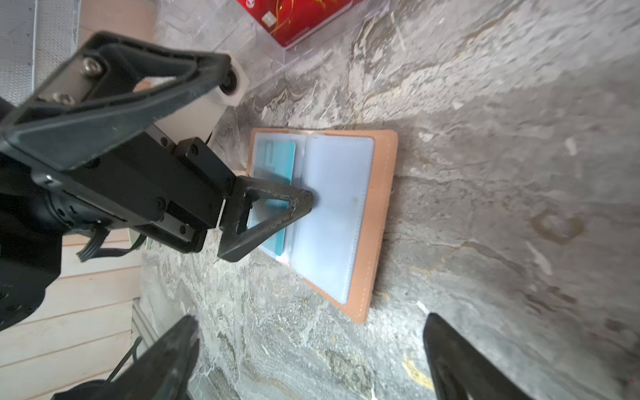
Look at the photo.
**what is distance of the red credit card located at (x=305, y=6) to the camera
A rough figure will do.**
The range from the camera to the red credit card located at (x=305, y=6) is 17 cm.

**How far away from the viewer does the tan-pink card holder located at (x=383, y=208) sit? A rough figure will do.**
The range from the camera to the tan-pink card holder located at (x=383, y=208) is 14 cm.

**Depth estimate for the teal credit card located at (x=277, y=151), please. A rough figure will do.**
In camera coordinates, the teal credit card located at (x=277, y=151) has a depth of 20 cm.

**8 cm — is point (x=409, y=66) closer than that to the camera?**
Nope.

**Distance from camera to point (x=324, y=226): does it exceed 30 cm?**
Nope.

